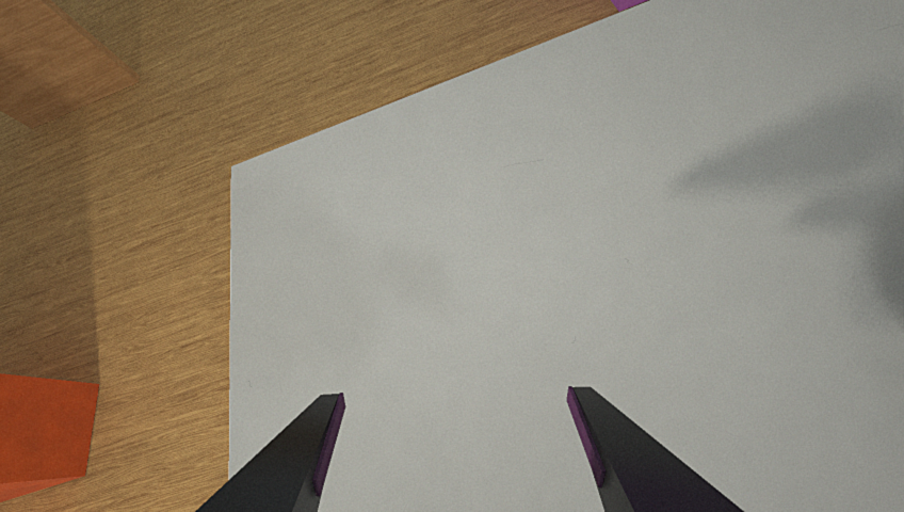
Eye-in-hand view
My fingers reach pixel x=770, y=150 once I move 155 mm to the right, 51 mm up and 104 mm forward.
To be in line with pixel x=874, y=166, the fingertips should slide 190 mm to the right.
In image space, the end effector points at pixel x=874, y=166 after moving up.
